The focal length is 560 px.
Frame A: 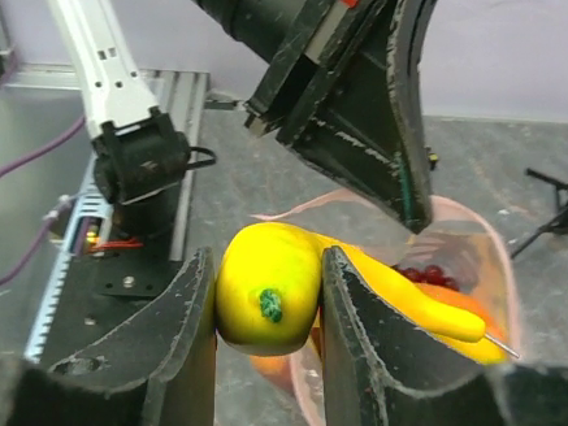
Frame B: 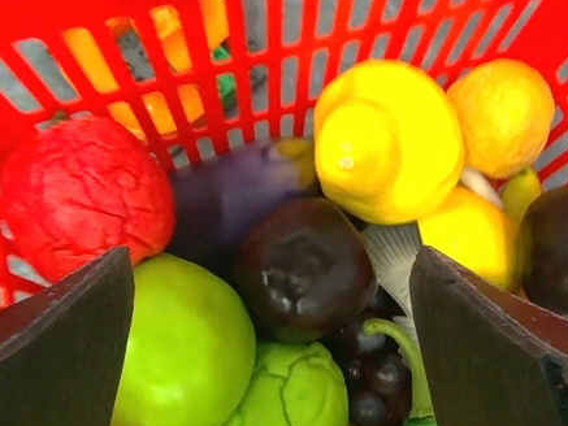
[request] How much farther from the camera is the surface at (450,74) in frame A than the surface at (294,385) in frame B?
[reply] 608 mm
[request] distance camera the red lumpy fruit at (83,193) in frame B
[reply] About 200 mm
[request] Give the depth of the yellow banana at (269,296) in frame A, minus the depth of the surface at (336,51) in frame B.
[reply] -138 mm
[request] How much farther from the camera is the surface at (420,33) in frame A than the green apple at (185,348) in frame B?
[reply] 49 mm
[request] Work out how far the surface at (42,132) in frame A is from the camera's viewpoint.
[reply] About 724 mm
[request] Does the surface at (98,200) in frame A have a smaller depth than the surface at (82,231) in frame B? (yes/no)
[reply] No
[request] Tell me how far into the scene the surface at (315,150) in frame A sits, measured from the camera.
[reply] About 285 mm
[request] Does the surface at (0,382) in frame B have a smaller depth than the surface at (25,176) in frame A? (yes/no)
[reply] Yes
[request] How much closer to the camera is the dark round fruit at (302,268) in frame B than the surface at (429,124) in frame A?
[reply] 568 mm
